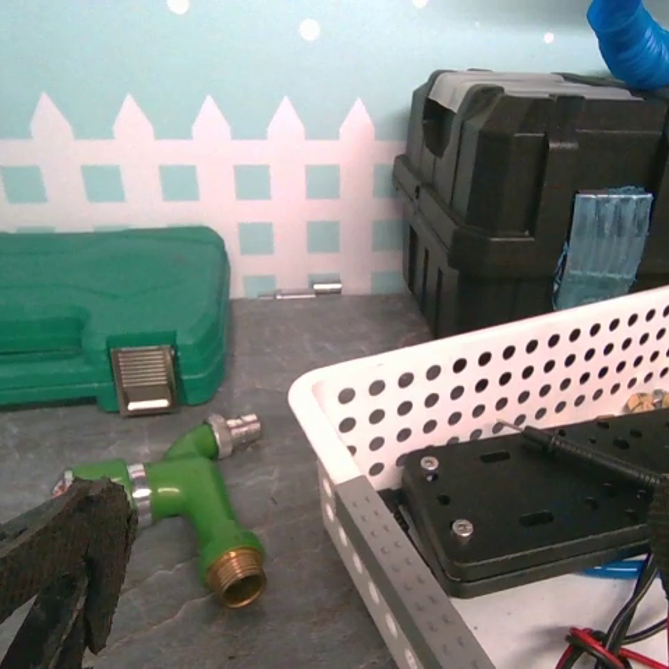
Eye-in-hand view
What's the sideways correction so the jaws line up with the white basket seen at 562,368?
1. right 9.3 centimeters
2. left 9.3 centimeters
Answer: 1. right 9.3 centimeters
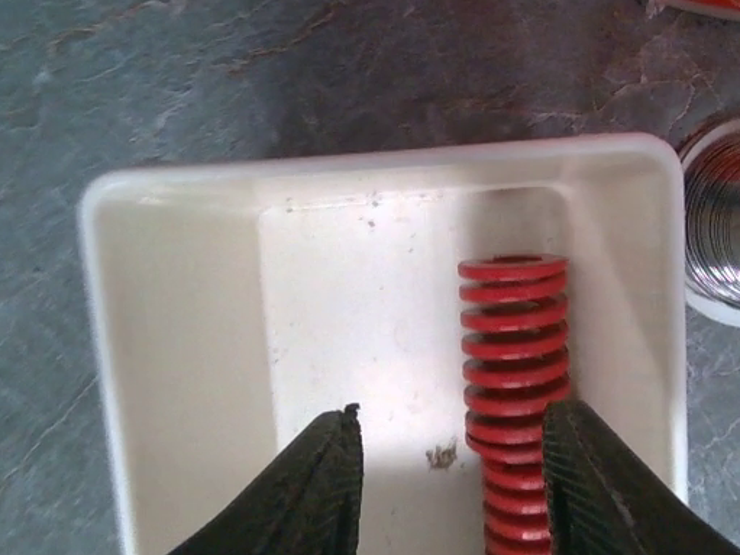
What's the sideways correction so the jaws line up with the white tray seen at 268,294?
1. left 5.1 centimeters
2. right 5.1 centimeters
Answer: 1. left 5.1 centimeters
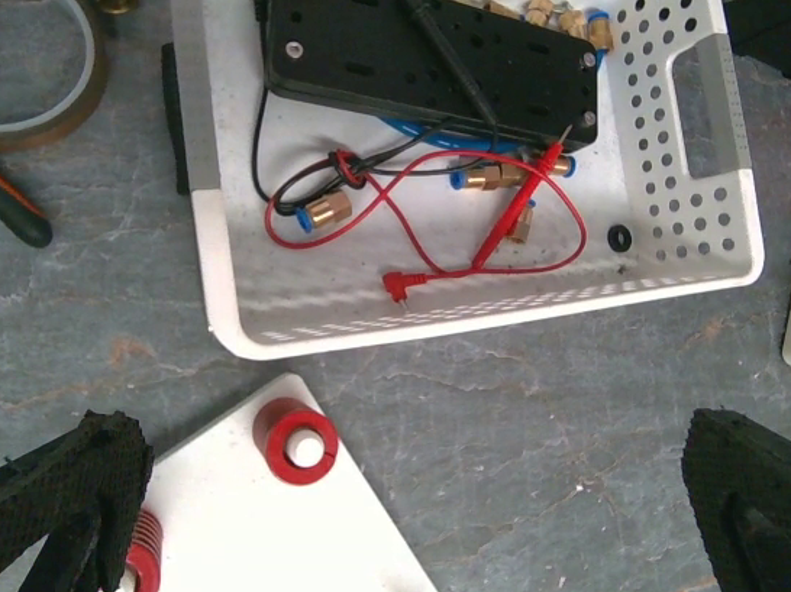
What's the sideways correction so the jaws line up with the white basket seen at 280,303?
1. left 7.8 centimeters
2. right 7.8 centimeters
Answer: 1. left 7.8 centimeters
